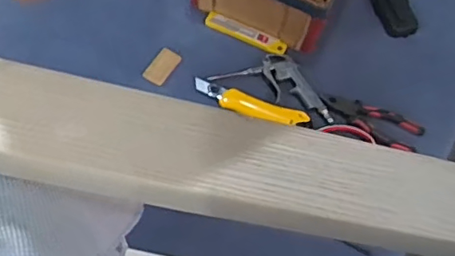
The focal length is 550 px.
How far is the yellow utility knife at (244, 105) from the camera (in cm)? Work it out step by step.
Edge pixels: (195, 85), (308, 124)
True size across the line of sight ≈ 17.7 cm
Size in the image = √((308 − 195)² + (124 − 85)²) = 120 px
Distance from the camera = focal length × true size / size in the image = 550 × 17.7 / 120 = 81.1 cm
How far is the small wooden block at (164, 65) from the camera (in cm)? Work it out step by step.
Edge pixels: (174, 51), (149, 83)
True size across the line of sight ≈ 6.3 cm
Size in the image = √((174 − 149)² + (83 − 51)²) = 41 px
Distance from the camera = focal length × true size / size in the image = 550 × 6.3 / 41 = 84.5 cm
